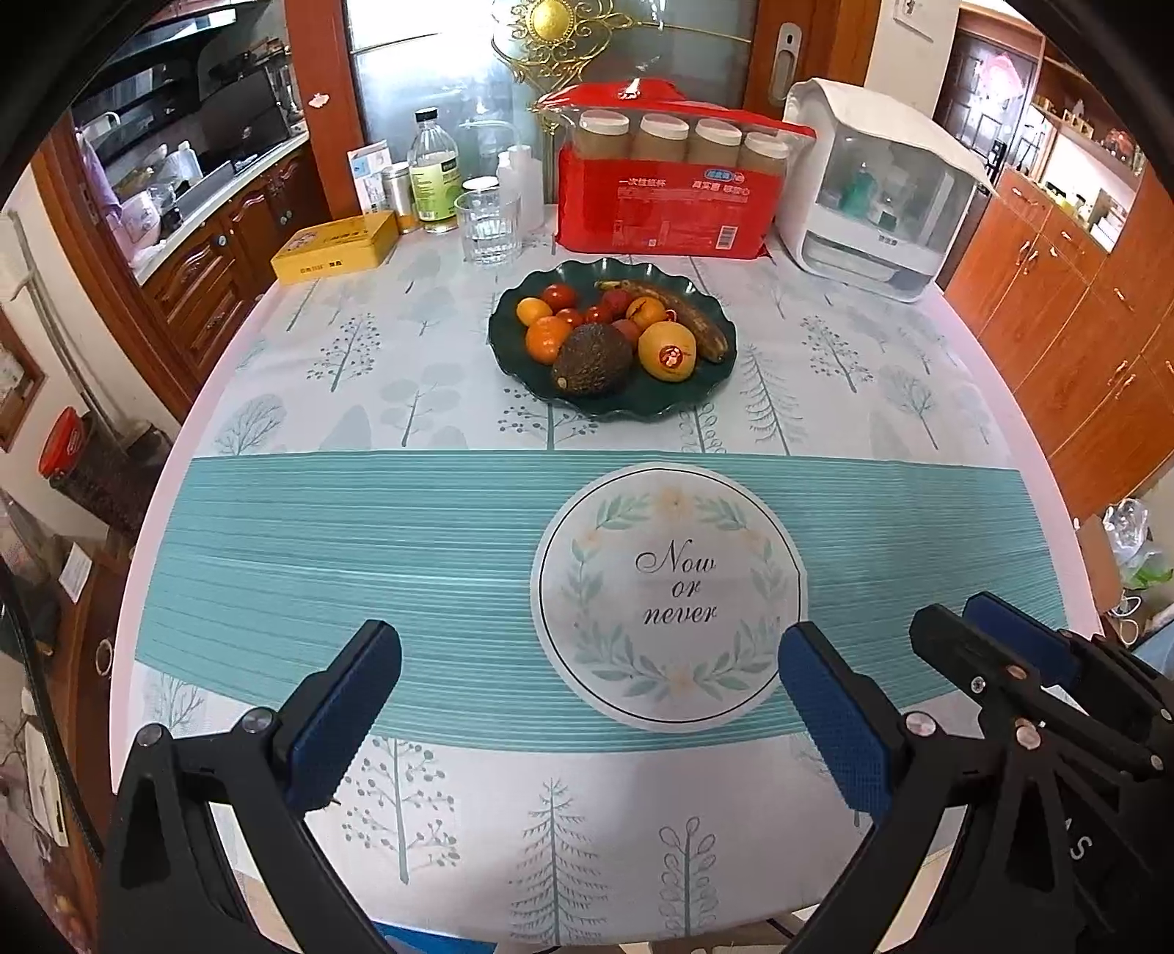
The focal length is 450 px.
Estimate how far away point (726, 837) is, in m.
0.22
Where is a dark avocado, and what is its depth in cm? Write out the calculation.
Location: (591, 358)
Edges: (553, 363), (633, 357)
Span in the image = √((633 - 553)² + (363 - 357)²) = 80 px
Physical span ≈ 6.7 cm
Distance = focal length × physical span / span in the image = 450 × 6.7 / 80 = 37.7 cm
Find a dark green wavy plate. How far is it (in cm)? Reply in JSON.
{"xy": [665, 401], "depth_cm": 38.6}
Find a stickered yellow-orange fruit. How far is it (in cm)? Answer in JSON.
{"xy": [666, 351], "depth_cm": 37.0}
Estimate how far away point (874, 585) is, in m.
0.31
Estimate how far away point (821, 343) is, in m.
0.46
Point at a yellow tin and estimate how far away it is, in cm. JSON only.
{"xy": [336, 246], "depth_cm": 48.6}
